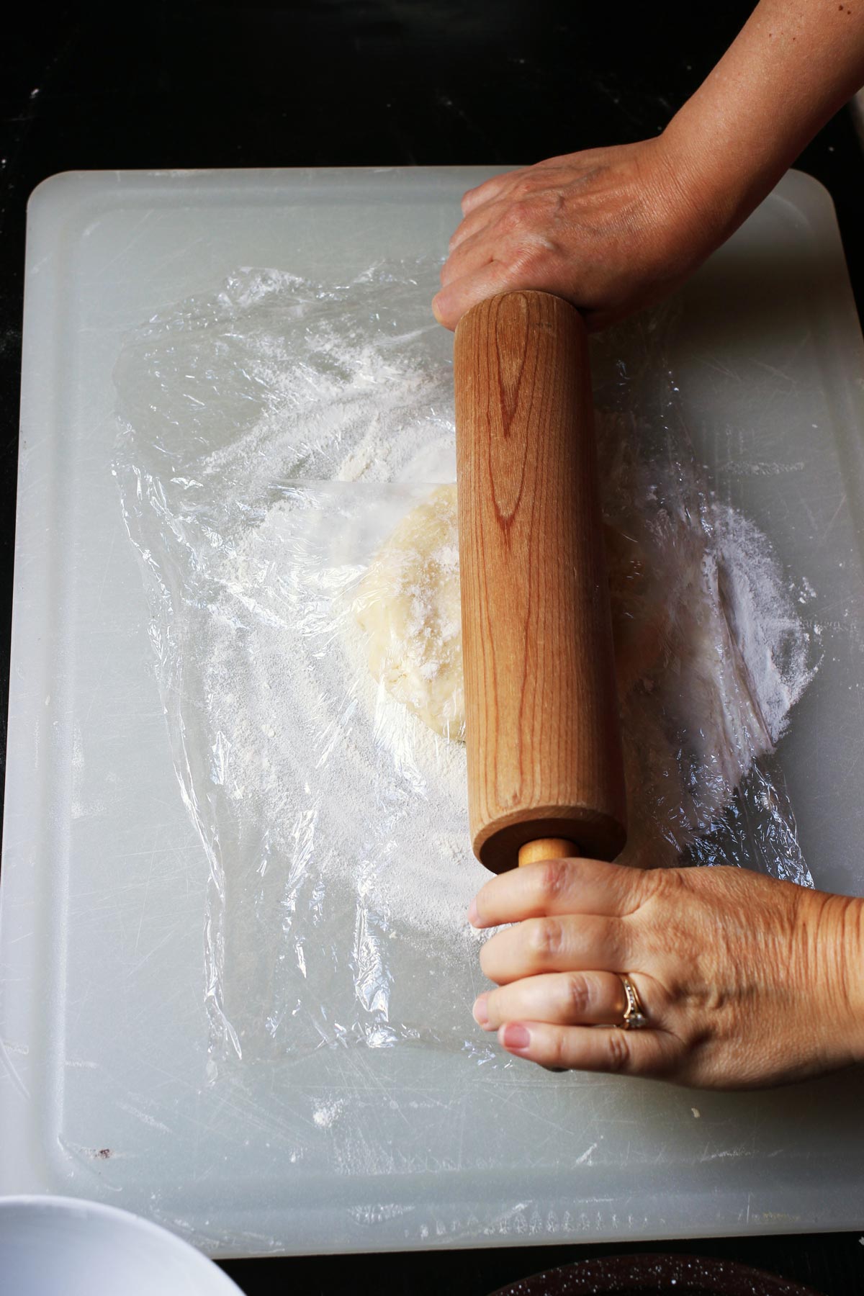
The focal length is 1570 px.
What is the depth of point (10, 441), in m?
0.81
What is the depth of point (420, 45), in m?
0.94
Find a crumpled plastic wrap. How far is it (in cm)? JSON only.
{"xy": [303, 695], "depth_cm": 73.5}
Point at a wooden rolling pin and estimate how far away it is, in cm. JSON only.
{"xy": [535, 591], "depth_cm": 65.3}
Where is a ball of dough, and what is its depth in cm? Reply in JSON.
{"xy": [435, 625], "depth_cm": 72.0}
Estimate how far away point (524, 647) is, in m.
0.64
